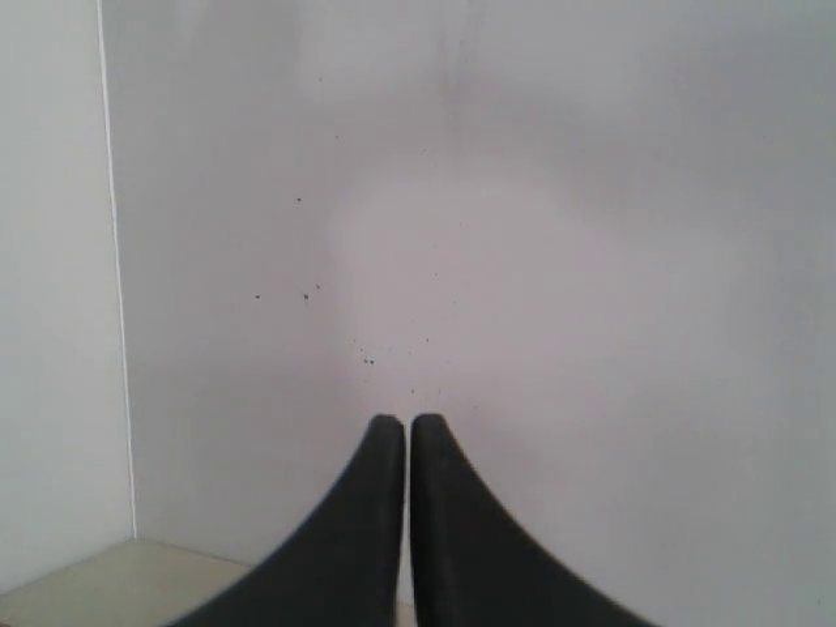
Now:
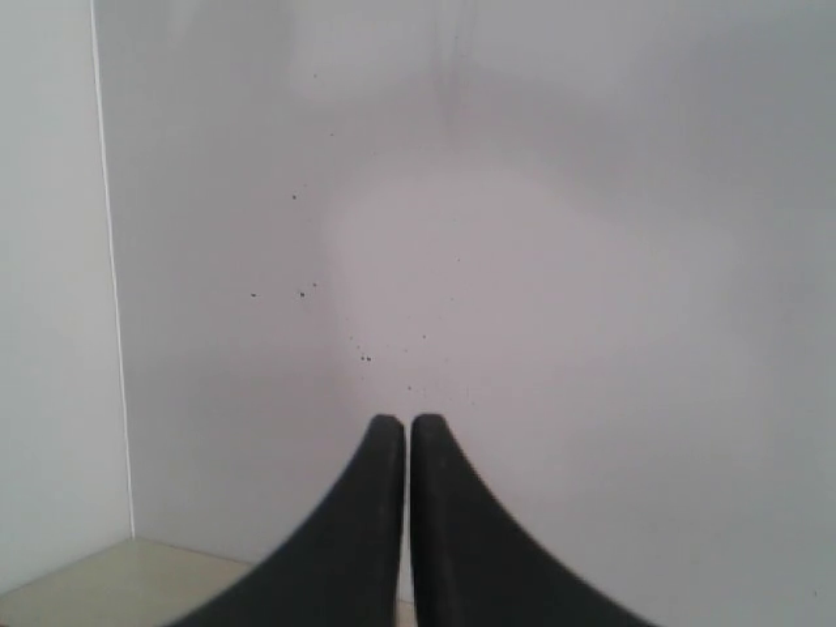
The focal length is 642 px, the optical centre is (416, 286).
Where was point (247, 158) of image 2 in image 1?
[252, 160]
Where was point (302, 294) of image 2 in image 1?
[306, 296]
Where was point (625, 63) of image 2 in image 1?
[630, 68]
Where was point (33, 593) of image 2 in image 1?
[34, 593]
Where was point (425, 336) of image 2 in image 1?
[427, 339]
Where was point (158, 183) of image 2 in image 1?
[163, 184]
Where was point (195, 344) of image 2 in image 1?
[198, 345]
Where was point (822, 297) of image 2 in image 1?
[826, 304]
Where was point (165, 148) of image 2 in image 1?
[170, 149]
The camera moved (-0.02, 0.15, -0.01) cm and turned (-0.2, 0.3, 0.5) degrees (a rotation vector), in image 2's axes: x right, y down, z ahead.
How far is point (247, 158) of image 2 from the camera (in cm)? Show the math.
In image 1: (252, 160)
Lens distortion: small
With the camera's turn undone = (252, 160) rotated by (0.2, -0.3, -0.5) degrees = (247, 159)
Shift in y = 159 - 158 = 1 px, too small to triangulate
Depth by eye ≈ 96.9 cm
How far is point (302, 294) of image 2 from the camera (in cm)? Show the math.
In image 1: (306, 296)
Lens distortion: small
With the camera's turn undone = (306, 296) rotated by (0.2, -0.3, -0.5) degrees = (303, 295)
Shift in x = 303 - 302 = 1 px, too small to triangulate
Depth by eye ≈ 93.5 cm
